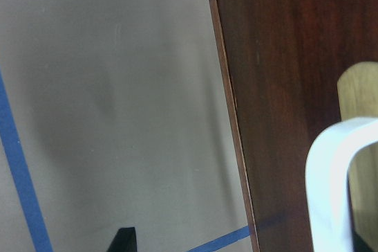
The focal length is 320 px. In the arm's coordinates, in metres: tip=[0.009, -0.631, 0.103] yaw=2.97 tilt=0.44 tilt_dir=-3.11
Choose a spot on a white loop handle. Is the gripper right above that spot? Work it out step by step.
White loop handle: at (336, 194)
Where the gripper would land: (168, 187)
Gap right in the picture ≈ 0.020 m
Gap up in the picture ≈ 0.029 m (measured in the arm's xy plane; from this camera angle, the point appears below the landing spot)
Picture right, in the arm's axes = (cos(yaw), sin(yaw)) = (cos(2.97), sin(2.97)) = (-0.985, 0.171)
Picture up, in the arm's axes = (-sin(yaw), cos(yaw)) = (-0.171, -0.985)
Move = gap right * picture right + gap up * picture up = 0.020 * (-0.985, 0.171) + 0.029 * (-0.171, -0.985) = (-0.025, -0.025) m
Target = tip + move = (0.009, -0.631) + (-0.025, -0.025) = (-0.016, -0.656) m
Distance to move = sqrt((-0.025)^2 + (-0.025)^2) = 0.035 m
Lined up (within 0.02 m)? 0.035 >= 0.02, so no
